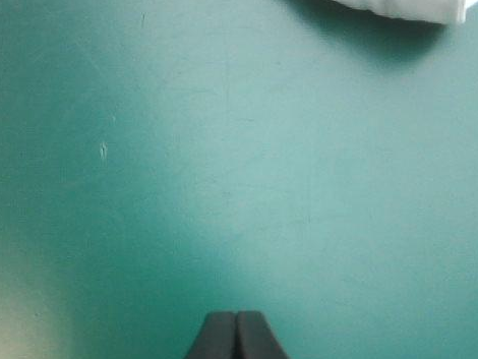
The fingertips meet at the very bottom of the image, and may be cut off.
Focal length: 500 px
[request] Which side of the fingers is the white cloth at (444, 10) on, and how far over?
A) 10 centimetres right B) 10 centimetres left
[reply] A
[request] How far does the arm still need to advance before the fingertips are even with the white cloth?
A) 8 centimetres B) 4 centimetres C) 28 centimetres D) 15 centimetres
[reply] D
[request] Estimate the vertical offset, in the gripper frame, from the end-effector axis to the white cloth.
A) 8 centimetres down B) 8 centimetres up
[reply] B
